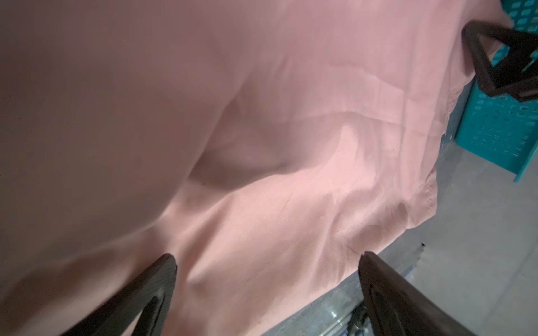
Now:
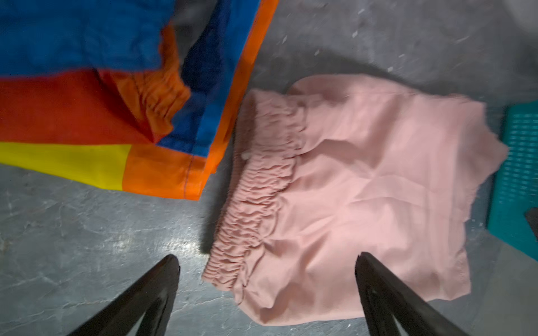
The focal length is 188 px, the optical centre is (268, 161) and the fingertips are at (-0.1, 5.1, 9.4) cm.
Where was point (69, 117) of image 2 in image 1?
out of view
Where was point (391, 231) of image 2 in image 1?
[353, 168]
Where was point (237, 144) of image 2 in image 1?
out of view
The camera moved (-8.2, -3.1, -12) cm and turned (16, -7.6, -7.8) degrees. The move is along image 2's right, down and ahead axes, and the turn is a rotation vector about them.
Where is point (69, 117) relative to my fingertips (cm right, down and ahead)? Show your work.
In image 1: out of view, so can't triangulate
Depth ≈ 9.0 cm
Right of the camera ≈ -9.5 cm
Down from the camera ≈ -1.9 cm
Offset = (right, down, depth) − fingertips = (-9.5, -1.9, 9.0) − (-0.1, 5.1, 9.4) = (-9.4, -7.0, -0.4) cm
Would closing now pinch that exact spot? no
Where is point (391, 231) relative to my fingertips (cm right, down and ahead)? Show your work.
In image 1: (353, 168)
Lens distortion: small, but non-square pixels can throw off triangulation
Depth ≈ 28.3 cm
Right of the camera ≈ 18.5 cm
Down from the camera ≈ 10.0 cm
Offset = (right, down, depth) − fingertips = (18.5, 10.0, 28.3) − (-0.1, 5.1, 9.4) = (18.6, 4.9, 18.9) cm
Would closing now pinch that exact spot? no
